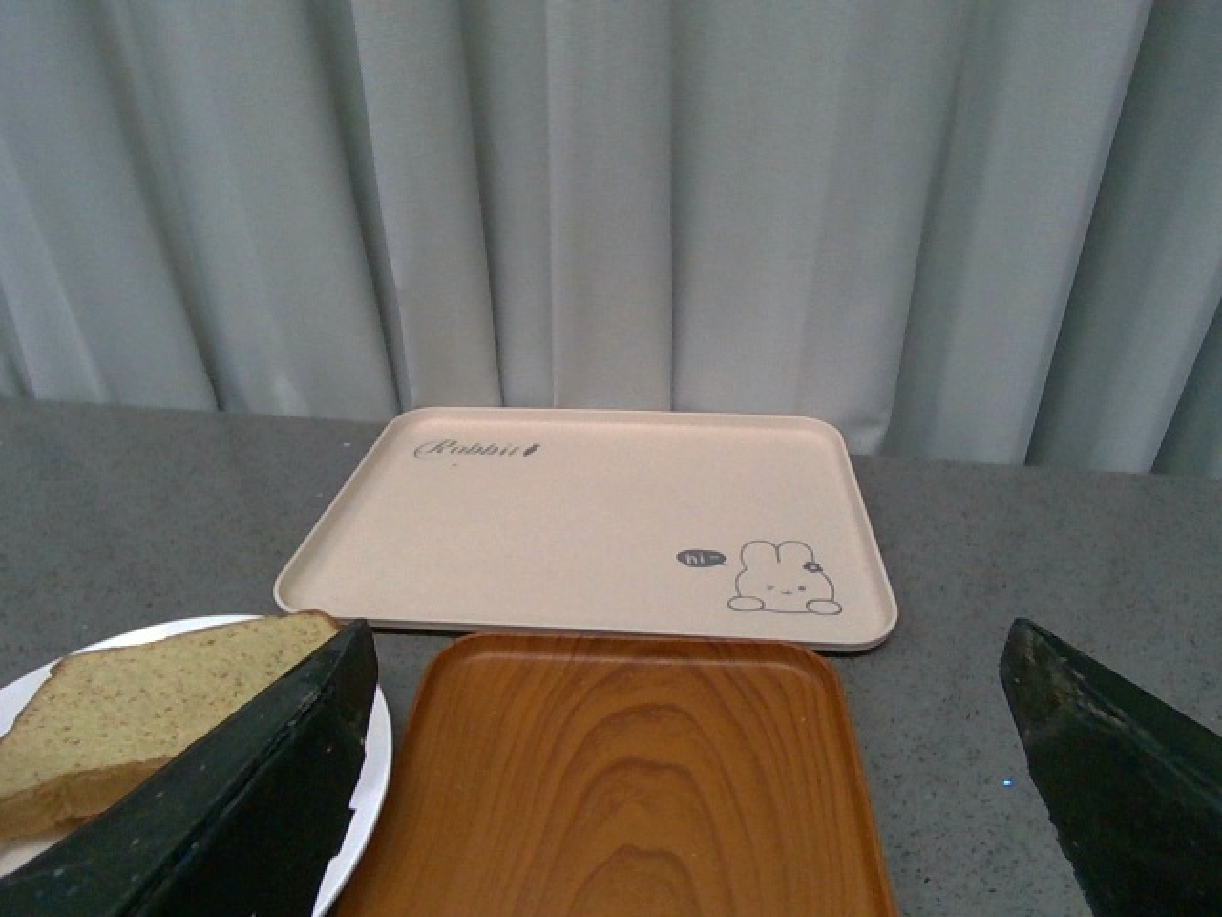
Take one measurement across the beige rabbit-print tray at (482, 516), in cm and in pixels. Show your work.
True size ~ 38.3 cm
Edge pixels: (327, 509), (872, 537)
Apparent size = sqrt((872 - 327)**2 + (537 - 509)**2) = 546 px
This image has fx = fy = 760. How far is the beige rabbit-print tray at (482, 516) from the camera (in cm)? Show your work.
Depth = focal length * true size / apparent size = 760 * 38.3 / 546 = 53.3 cm
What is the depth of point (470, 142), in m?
0.553
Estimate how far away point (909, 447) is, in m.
0.646
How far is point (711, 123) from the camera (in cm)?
53.0
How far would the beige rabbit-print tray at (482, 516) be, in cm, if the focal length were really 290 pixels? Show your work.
Depth = focal length * true size / apparent size = 290 * 38.3 / 546 = 20.3 cm
